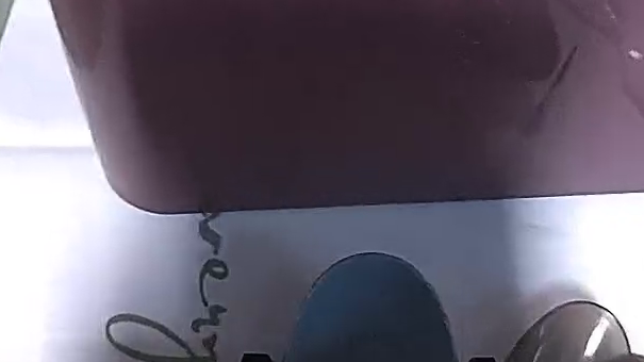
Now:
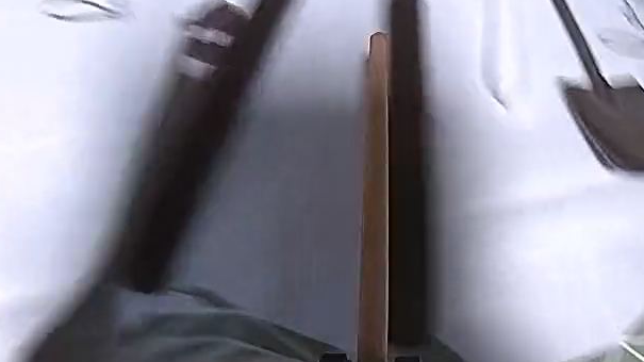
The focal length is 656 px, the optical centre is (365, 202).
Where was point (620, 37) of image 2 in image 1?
out of view
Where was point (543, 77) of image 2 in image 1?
out of view
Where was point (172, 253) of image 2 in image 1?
out of view
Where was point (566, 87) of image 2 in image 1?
out of view
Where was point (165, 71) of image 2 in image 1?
out of view
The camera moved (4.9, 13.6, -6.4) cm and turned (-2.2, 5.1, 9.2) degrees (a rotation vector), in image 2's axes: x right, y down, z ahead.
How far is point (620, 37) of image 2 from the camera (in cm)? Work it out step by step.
Same point in image 1: out of view, so can't triangulate
Estimated depth: about 20.9 cm
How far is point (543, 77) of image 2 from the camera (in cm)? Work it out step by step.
Same point in image 1: out of view, so can't triangulate
Estimated depth: about 19.2 cm
